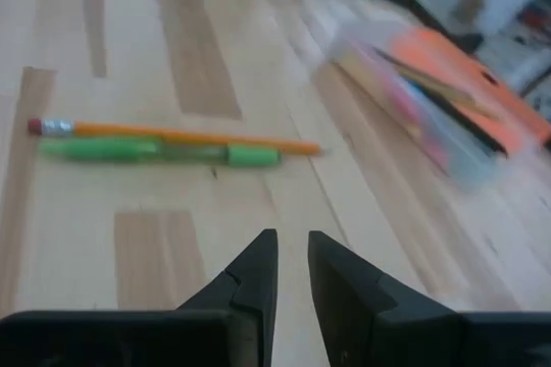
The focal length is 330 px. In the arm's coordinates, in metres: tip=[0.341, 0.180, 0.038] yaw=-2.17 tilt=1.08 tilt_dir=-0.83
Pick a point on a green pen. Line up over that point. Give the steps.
Green pen: pixel (116, 149)
Going straight down, the gripper lands at: (232, 301)
Offset right in the picture ≈ -0.069 m
Offset up in the picture ≈ 0.067 m
Picture right, in the arm's axes = (cos(yaw), sin(yaw)) = (cos(-2.17), sin(-2.17)) = (-0.564, -0.826)
Picture up, in the arm's axes = (-sin(yaw), cos(yaw)) = (0.826, -0.564)
Move = offset right * picture right + offset up * picture up = -0.069 * (-0.564, -0.826) + 0.067 * (0.826, -0.564) = (0.094, 0.019) m
Target = tip + move = (0.341, 0.180) + (0.094, 0.019) = (0.435, 0.199) m
Distance to move = sqrt(0.094^2 + 0.019^2) = 0.096 m
Already lined up (within 0.02 m)? 0.096 >= 0.02, so no
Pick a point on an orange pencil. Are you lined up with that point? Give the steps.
Orange pencil: pixel (47, 127)
Going straight down, the gripper lands at: (232, 301)
Offset right in the picture ≈ -0.103 m
Offset up in the picture ≈ 0.071 m
Picture right, in the arm's axes = (cos(yaw), sin(yaw)) = (cos(-2.17), sin(-2.17)) = (-0.564, -0.826)
Picture up, in the arm's axes = (-sin(yaw), cos(yaw)) = (0.826, -0.564)
Move = offset right * picture right + offset up * picture up = -0.103 * (-0.564, -0.826) + 0.071 * (0.826, -0.564) = (0.117, 0.045) m
Target = tip + move = (0.341, 0.180) + (0.117, 0.045) = (0.458, 0.225) m
Distance to move = sqrt(0.117^2 + 0.045^2) = 0.125 m
Lined up (within 0.02 m)? 0.125 >= 0.02, so no
